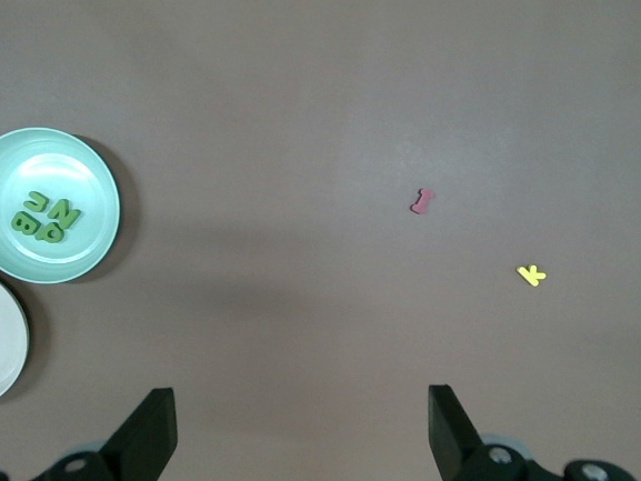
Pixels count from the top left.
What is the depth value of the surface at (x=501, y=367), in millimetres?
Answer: 583 millimetres
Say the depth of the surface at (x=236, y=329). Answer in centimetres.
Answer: 58.8 centimetres
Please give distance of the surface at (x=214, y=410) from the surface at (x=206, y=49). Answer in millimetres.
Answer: 485 millimetres
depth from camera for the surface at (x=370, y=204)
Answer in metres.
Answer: 0.565 metres
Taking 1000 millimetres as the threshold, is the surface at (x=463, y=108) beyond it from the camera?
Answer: no
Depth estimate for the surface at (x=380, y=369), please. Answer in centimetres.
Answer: 58.8 centimetres
